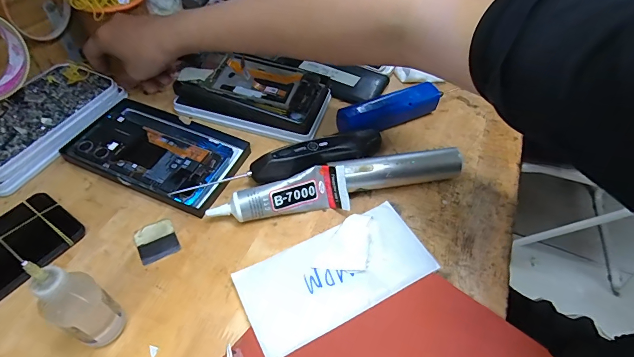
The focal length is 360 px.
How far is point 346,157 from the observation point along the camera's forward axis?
15.25 inches

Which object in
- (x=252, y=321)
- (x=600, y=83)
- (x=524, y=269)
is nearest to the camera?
(x=600, y=83)

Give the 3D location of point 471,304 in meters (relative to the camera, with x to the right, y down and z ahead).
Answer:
(0.130, 0.106, 0.307)

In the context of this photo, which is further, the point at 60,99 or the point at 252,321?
the point at 60,99

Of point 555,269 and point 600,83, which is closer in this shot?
point 600,83

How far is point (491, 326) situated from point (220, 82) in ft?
1.25

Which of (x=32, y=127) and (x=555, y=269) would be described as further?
(x=555, y=269)

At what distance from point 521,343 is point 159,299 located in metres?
0.30

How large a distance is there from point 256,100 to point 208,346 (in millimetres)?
266

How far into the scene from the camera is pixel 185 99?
17.56 inches

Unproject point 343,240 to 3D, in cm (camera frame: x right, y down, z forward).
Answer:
(2.4, 5.7, 33.8)

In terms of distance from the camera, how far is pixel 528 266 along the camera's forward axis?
1.19m

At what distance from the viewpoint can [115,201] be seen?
0.37 meters

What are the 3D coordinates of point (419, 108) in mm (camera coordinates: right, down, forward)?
(128, -87, 454)

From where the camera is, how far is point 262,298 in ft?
0.98

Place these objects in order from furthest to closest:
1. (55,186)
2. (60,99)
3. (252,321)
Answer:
(60,99) > (55,186) > (252,321)

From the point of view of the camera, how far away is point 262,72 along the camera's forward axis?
0.46 meters

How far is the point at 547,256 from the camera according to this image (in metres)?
1.21

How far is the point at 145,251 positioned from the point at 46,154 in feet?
0.54

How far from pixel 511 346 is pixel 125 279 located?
1.066ft

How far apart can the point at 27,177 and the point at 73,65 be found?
17.0 cm

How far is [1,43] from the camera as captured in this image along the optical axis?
0.39 m

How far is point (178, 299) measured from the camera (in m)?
0.31
